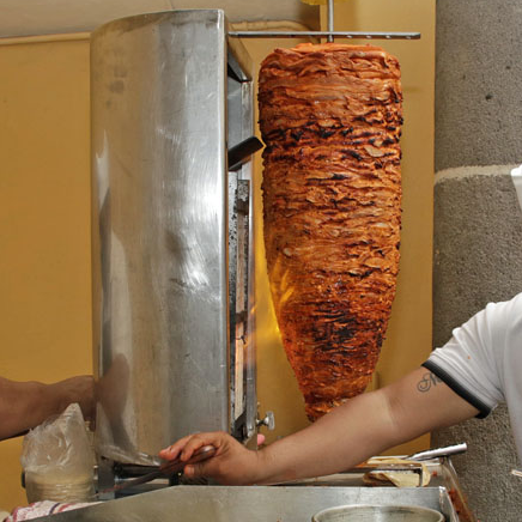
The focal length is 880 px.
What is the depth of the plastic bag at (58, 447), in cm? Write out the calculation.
Edge pixels: (72, 403), (72, 503)
Real size ≈ 28.0 cm
Size in the image = 503 - 403 = 100 px
Depth = focal length × real size / size in the image = 880 × 28.0 / 100 = 246.4 cm
